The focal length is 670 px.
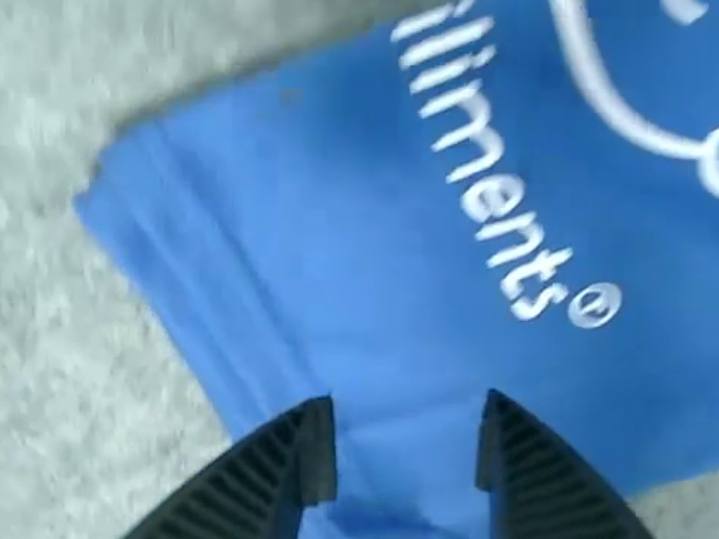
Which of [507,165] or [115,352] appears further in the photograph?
[115,352]

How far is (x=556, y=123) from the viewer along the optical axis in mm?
163

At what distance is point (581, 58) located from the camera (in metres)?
0.16

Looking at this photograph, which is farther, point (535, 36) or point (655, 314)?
point (655, 314)

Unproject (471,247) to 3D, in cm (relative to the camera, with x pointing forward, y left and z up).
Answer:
(17.5, -2.9, 0.6)

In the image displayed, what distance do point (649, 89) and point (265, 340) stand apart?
0.11m

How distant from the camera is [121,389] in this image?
0.19 metres

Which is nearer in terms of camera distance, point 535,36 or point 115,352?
point 535,36

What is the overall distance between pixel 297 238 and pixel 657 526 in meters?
0.15

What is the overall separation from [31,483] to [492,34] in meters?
0.18

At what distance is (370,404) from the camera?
192 mm

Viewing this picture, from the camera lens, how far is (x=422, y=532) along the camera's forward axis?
0.21 metres

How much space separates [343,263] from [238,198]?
3.1 cm

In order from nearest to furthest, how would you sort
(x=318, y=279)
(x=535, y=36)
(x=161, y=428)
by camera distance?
(x=535, y=36)
(x=318, y=279)
(x=161, y=428)

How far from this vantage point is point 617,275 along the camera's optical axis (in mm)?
179

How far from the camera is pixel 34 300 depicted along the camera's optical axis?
0.18 metres

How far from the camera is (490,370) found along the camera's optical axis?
0.19m

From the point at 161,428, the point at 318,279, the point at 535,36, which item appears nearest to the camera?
the point at 535,36

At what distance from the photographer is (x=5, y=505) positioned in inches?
8.24

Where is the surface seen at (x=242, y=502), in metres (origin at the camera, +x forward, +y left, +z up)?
(0.099, 0.017, -0.035)

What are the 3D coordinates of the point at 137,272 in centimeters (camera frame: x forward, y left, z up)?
(17.1, 5.6, -0.1)
